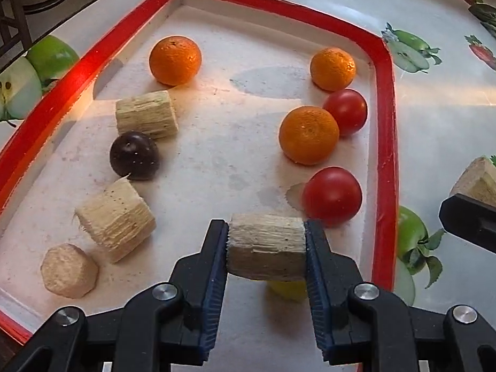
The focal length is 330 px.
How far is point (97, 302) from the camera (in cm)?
13.0
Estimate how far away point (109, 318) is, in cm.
7.2
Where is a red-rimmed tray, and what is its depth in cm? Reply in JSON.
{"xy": [264, 31], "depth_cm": 29.0}
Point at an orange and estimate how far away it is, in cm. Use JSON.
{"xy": [308, 132], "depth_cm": 18.7}
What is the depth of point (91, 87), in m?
0.20
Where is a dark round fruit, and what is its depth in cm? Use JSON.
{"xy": [133, 156], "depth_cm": 16.0}
